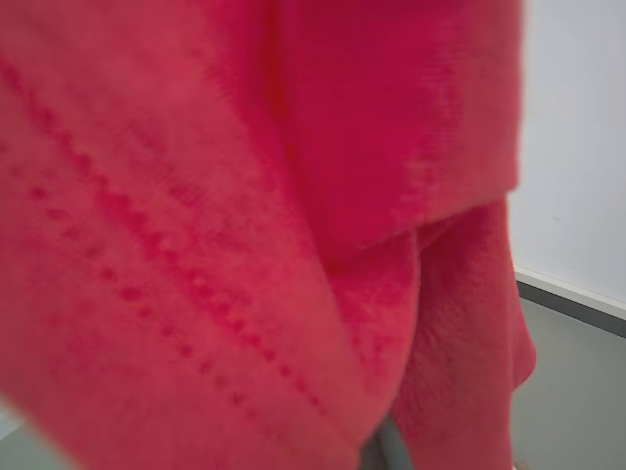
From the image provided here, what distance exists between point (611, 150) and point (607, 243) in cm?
15.9

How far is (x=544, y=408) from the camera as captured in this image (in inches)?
17.72

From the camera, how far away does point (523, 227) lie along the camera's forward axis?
59.9cm

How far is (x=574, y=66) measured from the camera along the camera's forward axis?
0.43 metres

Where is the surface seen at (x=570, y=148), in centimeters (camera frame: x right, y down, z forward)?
(39.3, -13.3, 47.9)

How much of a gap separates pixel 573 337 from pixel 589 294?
0.10 m

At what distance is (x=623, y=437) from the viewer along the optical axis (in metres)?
0.39

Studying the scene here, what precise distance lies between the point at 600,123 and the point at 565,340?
356 millimetres

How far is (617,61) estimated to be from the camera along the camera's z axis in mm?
394

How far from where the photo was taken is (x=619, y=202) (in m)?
0.47

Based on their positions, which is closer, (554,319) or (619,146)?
(619,146)

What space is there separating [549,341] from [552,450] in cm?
19.0

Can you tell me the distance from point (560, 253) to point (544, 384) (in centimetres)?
24.0

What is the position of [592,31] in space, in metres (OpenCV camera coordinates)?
(0.356, -0.260, 0.399)

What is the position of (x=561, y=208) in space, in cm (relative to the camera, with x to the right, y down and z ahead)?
(42.4, -4.6, 53.2)

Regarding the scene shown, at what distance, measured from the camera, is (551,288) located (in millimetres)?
604

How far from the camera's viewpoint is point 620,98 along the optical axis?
41.0cm

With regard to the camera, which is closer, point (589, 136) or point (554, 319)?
point (589, 136)

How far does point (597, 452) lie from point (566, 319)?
23.6cm

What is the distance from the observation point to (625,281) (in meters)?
0.51
